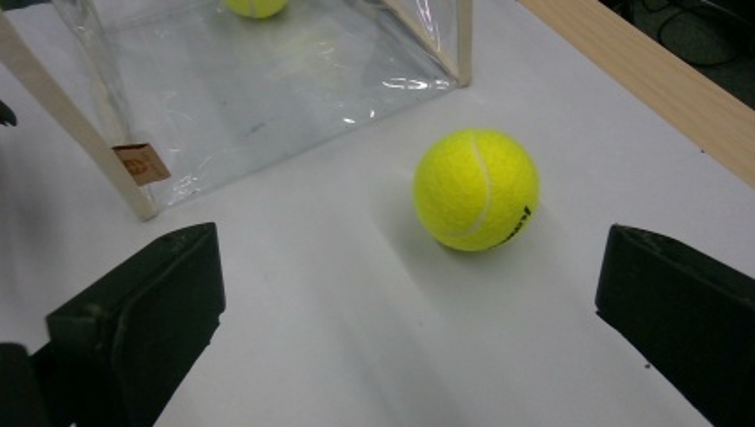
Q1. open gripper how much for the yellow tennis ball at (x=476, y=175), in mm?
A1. 62

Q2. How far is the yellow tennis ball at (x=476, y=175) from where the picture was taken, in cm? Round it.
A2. 18

